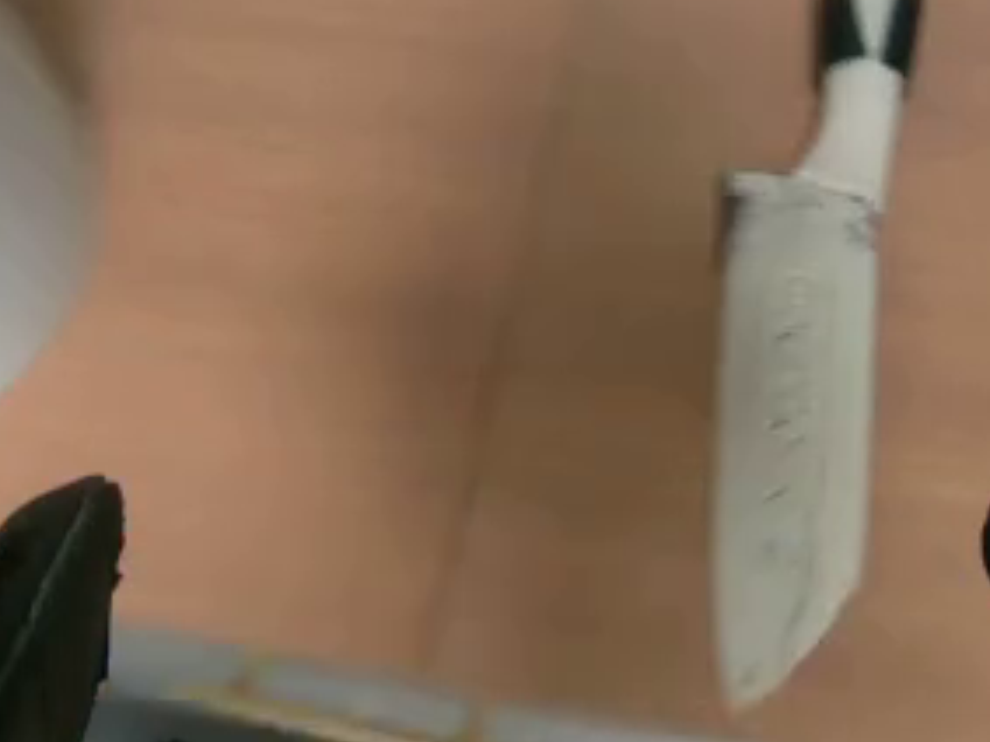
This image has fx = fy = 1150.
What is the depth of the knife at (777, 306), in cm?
35.1
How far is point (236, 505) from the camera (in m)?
0.357
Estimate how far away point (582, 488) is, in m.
0.351
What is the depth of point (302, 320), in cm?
37.6
